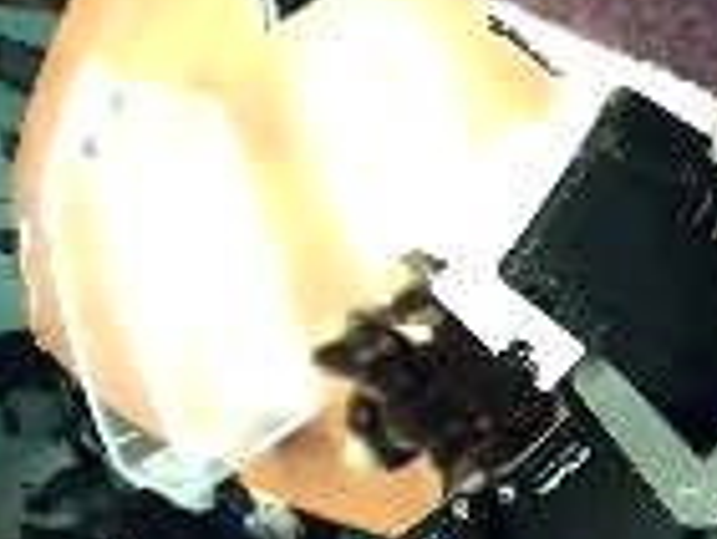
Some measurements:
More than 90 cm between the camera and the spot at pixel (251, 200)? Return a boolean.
False
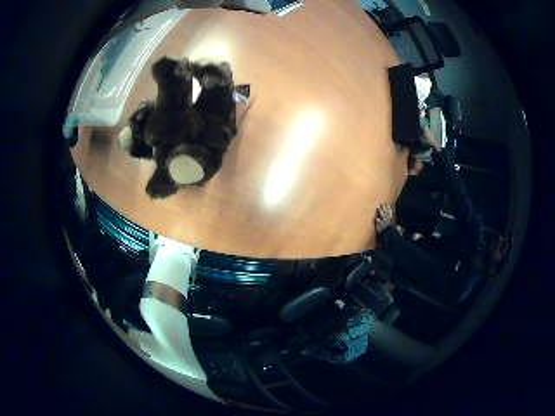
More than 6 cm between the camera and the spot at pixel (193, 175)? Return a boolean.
True
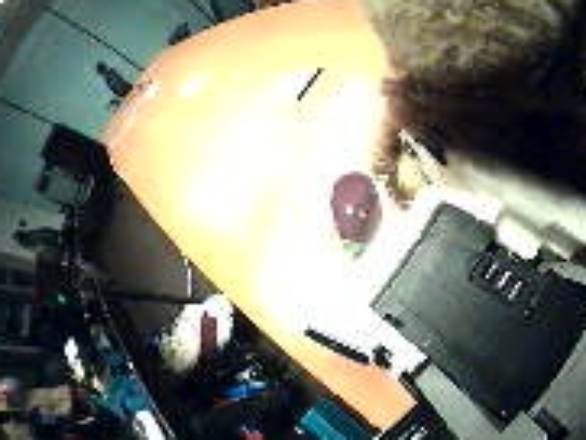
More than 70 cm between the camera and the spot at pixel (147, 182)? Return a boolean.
True
